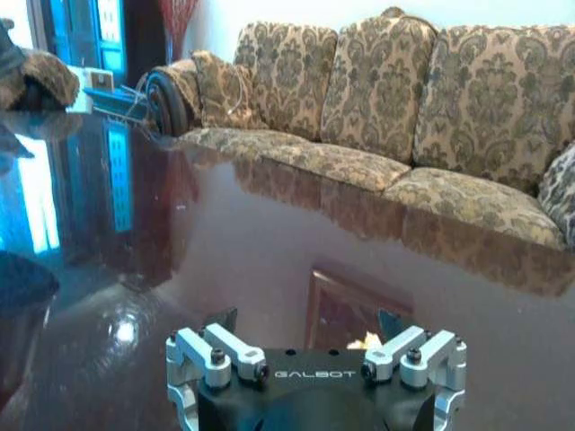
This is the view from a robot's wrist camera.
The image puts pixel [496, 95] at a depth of 4 feet.
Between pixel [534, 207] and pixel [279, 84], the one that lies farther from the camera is pixel [279, 84].
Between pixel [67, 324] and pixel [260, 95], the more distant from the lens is pixel [260, 95].
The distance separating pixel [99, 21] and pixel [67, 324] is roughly 11 feet.
